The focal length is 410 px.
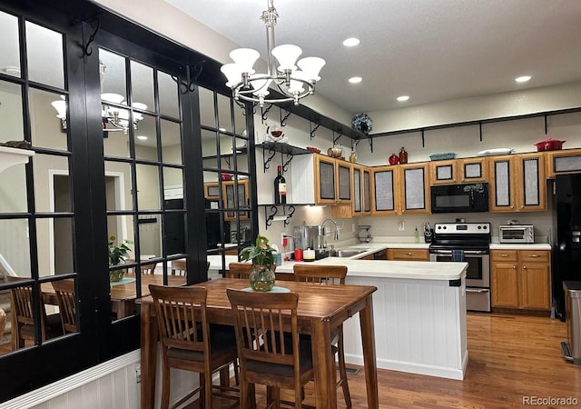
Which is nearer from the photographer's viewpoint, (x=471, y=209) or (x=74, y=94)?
(x=74, y=94)

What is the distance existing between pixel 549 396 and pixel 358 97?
4.07 meters

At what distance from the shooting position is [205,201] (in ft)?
10.8

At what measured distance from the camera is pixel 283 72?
7.66ft

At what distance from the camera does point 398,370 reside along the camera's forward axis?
3531mm

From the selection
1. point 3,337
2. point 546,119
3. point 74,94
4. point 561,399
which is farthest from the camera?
point 546,119

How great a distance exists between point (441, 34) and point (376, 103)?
2.37 metres

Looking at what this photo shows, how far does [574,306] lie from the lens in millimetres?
3484

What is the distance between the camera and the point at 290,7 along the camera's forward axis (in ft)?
10.2

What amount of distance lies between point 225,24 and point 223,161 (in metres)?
1.12

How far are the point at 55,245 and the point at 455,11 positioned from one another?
3265mm

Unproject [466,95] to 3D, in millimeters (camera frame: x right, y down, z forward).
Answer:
(2491, -1539, 5863)

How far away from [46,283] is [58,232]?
27 centimetres

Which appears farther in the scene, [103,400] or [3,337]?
[103,400]

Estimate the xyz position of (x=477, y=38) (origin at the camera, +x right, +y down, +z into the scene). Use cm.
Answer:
(171, -152, 379)

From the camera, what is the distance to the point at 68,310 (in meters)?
2.22

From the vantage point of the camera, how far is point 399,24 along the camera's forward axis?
3.49 m

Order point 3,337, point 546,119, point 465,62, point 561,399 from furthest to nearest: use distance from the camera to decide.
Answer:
point 546,119
point 465,62
point 561,399
point 3,337

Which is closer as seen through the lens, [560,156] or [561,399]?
[561,399]

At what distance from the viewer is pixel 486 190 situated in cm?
565

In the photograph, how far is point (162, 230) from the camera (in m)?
2.88

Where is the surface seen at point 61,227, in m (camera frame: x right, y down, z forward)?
(-1.22, 0.12, 2.21)

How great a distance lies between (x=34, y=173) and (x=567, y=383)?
12.8 ft
